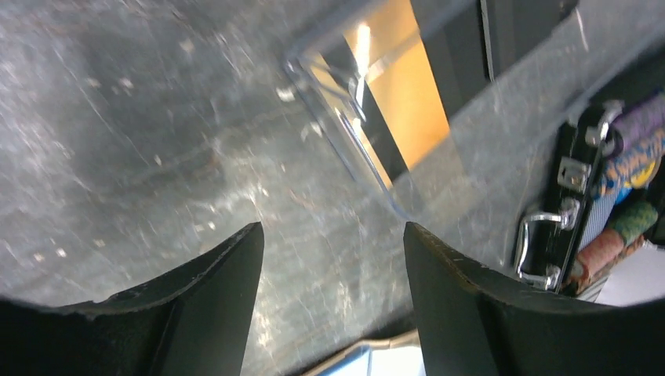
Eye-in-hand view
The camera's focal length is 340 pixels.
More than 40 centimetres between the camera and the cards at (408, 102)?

nope

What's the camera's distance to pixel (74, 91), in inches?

It's about 4.7 inches away.

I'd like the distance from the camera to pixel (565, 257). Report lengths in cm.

The depth is 35.0 centimetres.

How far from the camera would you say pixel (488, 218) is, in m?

About 0.304 metres from the camera.

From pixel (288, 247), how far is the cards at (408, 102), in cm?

Looks like 10.6 centimetres.

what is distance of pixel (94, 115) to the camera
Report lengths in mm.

The camera is 124 millimetres from pixel (94, 115).

